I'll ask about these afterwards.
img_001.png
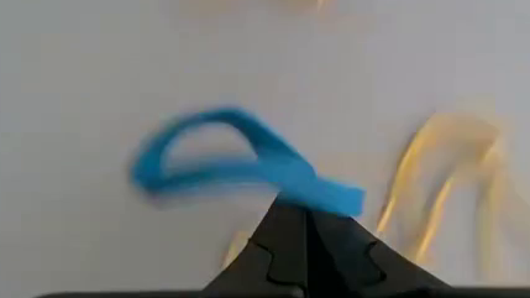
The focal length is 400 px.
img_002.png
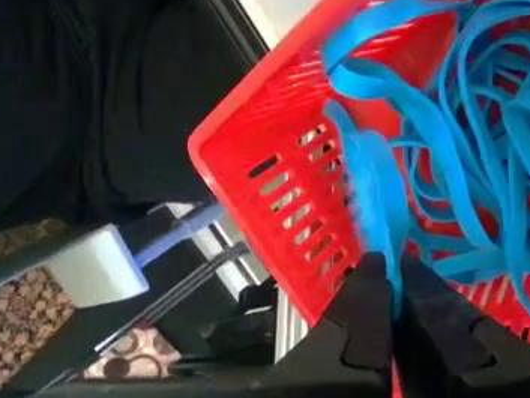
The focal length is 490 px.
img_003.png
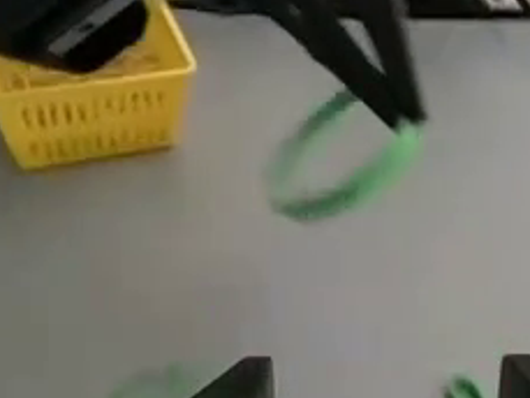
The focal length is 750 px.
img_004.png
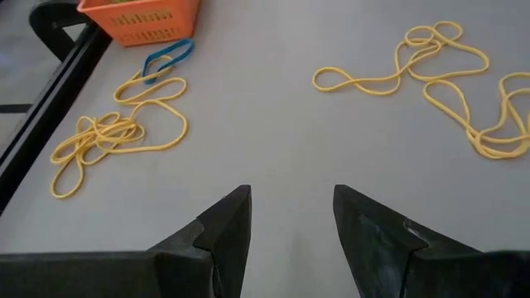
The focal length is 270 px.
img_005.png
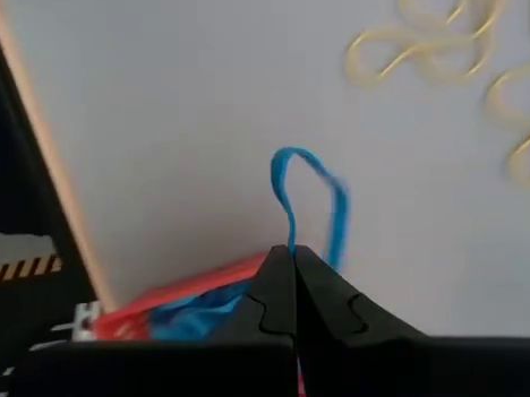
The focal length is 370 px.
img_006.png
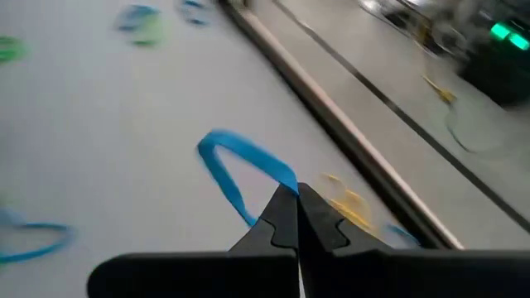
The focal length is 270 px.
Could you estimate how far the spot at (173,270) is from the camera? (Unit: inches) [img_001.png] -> approximately 7.1 inches
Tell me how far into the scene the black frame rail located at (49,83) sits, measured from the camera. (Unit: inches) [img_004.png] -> approximately 11.3 inches
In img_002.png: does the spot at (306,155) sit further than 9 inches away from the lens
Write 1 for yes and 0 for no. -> 0
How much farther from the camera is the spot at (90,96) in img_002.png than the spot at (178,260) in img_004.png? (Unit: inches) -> 22.2 inches
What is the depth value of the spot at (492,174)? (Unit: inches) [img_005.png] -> approximately 9.7 inches
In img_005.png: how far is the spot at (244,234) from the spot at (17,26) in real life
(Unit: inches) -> approximately 8.4 inches
